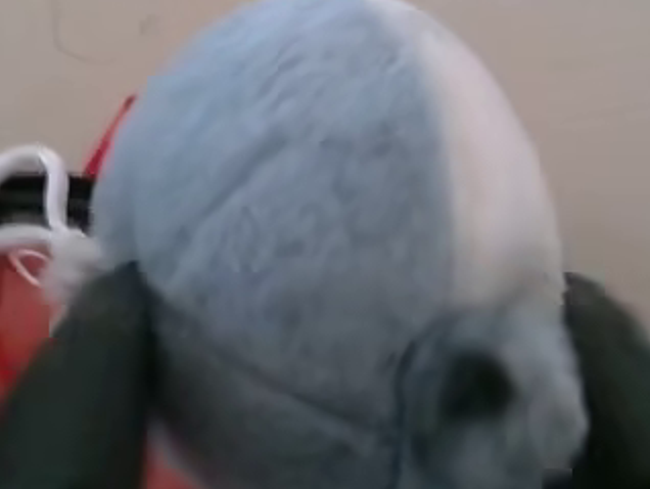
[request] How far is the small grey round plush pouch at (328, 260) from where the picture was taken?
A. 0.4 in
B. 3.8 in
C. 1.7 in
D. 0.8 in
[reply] B.
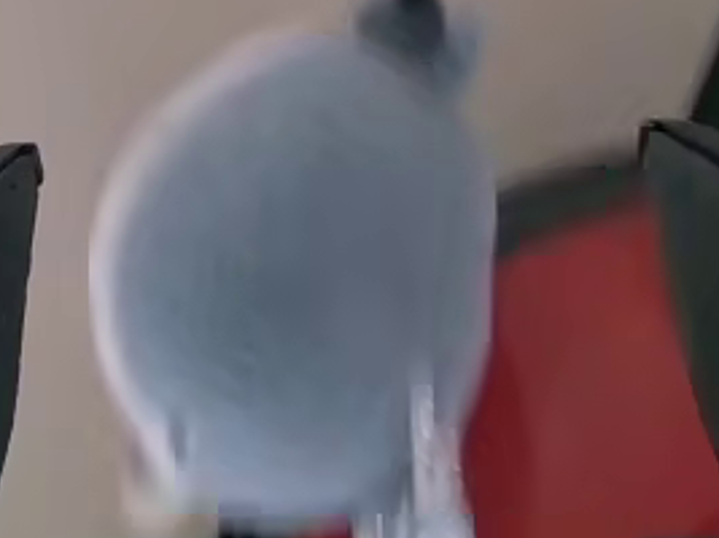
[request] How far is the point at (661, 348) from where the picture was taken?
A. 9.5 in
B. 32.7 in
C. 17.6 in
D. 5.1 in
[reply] A.
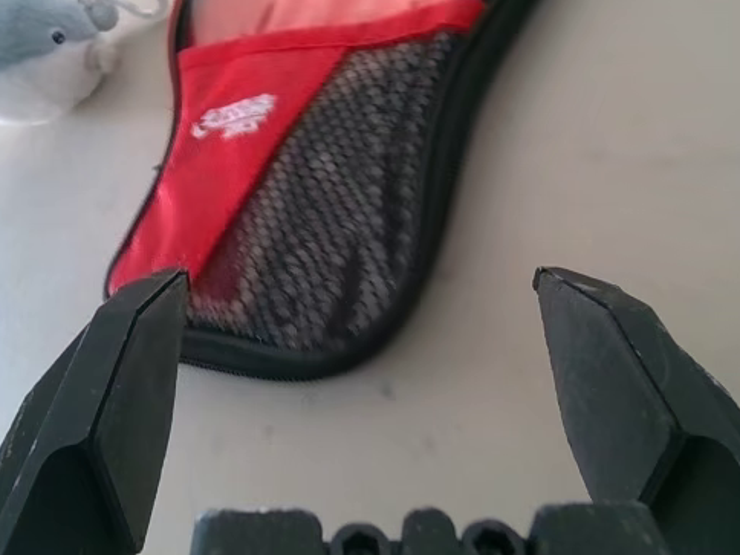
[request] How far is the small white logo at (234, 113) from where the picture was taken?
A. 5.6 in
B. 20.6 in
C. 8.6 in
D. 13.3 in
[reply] C.
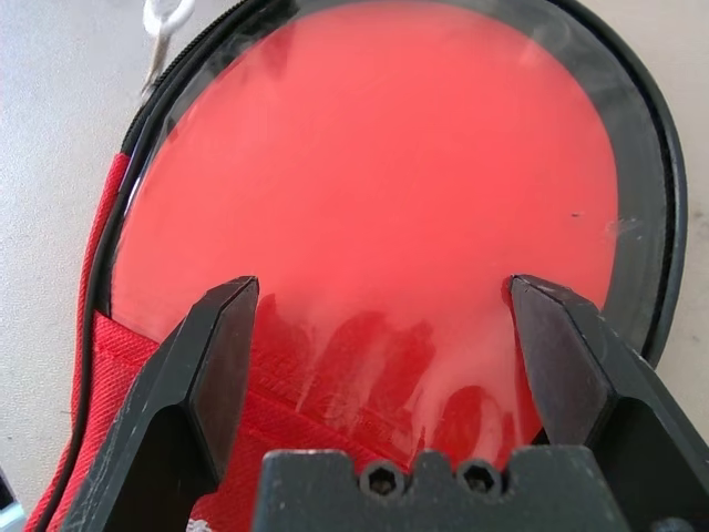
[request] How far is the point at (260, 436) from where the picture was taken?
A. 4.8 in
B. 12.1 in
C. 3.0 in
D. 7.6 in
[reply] A.
